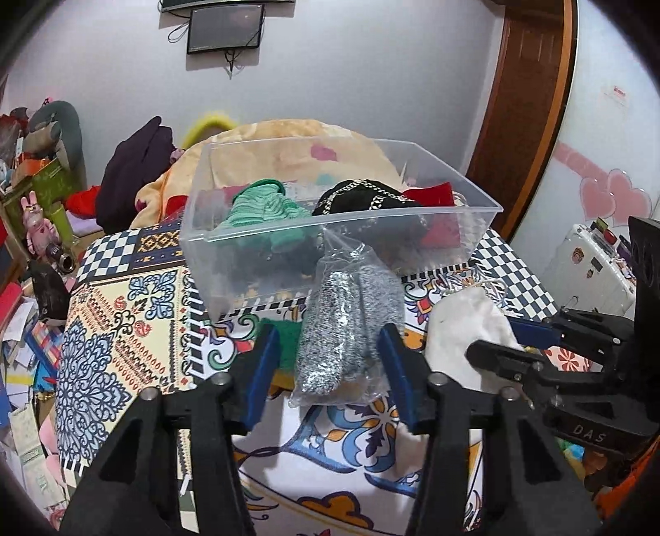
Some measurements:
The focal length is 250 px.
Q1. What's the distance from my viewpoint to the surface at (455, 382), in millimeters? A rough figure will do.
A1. The camera sees the surface at (455, 382) at a depth of 71 mm.

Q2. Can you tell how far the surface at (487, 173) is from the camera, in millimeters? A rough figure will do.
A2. The surface at (487, 173) lies at roughly 1855 mm from the camera.

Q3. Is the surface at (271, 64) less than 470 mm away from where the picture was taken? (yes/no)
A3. no

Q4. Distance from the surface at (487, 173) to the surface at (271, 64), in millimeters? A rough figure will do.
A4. A string stretched from the surface at (271, 64) to the surface at (487, 173) would measure 1939 mm.

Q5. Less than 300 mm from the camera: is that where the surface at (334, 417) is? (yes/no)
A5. yes

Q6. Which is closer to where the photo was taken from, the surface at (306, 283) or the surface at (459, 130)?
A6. Between the surface at (306, 283) and the surface at (459, 130), the one that comes first in depth is the surface at (306, 283).

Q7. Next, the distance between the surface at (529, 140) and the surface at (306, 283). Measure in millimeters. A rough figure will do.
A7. Measured in 3D, the distance from the surface at (529, 140) to the surface at (306, 283) is 2178 mm.

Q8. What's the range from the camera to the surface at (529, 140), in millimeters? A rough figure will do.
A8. Measured from the camera, the surface at (529, 140) is 1332 mm away.

